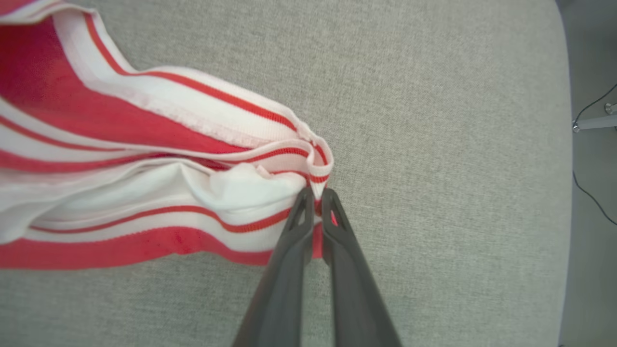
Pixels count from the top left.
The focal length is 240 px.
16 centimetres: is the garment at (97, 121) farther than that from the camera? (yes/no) no
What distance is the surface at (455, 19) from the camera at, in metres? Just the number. 0.161
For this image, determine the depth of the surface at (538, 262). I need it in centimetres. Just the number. 16.1
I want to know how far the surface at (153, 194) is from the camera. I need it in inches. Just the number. 4.1
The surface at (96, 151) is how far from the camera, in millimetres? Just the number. 98
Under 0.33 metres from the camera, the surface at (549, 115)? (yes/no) yes
